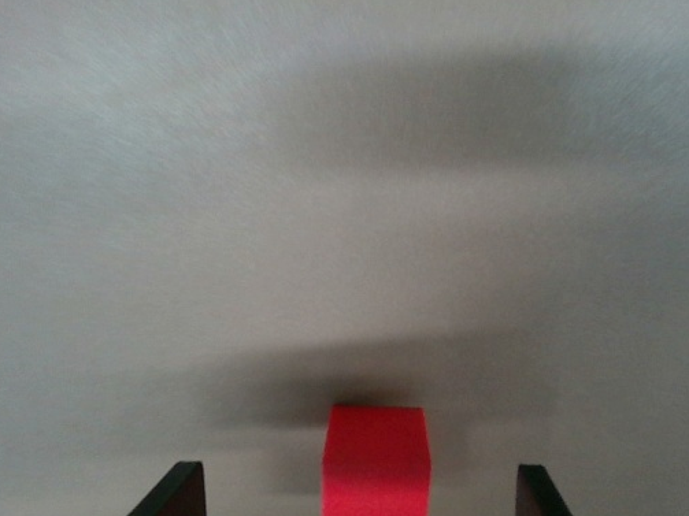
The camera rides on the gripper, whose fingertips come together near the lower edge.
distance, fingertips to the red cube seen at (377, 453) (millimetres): 14
